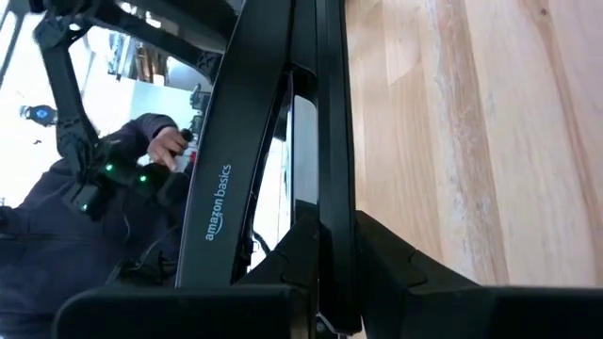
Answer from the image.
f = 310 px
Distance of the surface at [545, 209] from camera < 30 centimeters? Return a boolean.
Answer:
true
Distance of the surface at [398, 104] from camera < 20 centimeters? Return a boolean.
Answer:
false
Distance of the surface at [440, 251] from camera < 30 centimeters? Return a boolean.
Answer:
true
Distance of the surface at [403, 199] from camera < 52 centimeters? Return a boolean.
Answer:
true
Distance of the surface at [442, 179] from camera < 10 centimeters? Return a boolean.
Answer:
false
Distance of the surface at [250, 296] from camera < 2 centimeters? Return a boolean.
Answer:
false
